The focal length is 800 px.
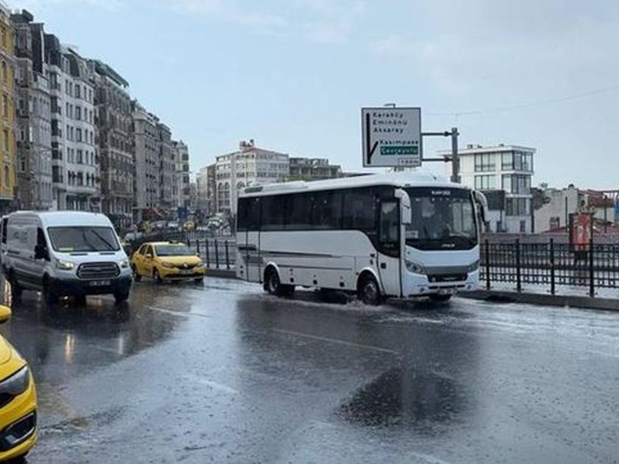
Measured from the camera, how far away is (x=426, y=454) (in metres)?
6.39

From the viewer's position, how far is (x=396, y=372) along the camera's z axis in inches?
397

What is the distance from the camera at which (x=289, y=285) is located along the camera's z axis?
22715 mm

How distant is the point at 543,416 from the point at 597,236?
29786 mm

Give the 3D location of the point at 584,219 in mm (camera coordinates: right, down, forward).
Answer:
(10084, -443, 28915)

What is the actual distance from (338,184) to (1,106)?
6338cm

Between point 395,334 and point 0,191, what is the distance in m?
67.6

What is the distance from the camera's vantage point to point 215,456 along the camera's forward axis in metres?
6.52

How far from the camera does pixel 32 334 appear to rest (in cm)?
1476

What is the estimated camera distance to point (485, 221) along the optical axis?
19.5 meters

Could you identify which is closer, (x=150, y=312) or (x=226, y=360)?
(x=226, y=360)

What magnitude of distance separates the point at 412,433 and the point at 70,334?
9.29 m

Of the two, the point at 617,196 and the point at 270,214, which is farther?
the point at 617,196

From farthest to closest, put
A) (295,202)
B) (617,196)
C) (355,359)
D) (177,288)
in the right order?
1. (617,196)
2. (177,288)
3. (295,202)
4. (355,359)

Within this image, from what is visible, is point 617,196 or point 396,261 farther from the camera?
point 617,196

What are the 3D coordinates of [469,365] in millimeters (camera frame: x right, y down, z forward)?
(2116, 1775, 10499)

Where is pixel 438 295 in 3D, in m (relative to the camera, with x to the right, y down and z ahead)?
(3.21, 1.58, 19.65)

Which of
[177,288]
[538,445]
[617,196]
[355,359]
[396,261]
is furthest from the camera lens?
[617,196]

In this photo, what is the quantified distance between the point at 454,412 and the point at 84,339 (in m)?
8.18

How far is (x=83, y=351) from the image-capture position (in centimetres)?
1254

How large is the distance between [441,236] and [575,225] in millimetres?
12727

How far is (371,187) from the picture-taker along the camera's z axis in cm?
1922

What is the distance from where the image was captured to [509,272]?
21.8 meters
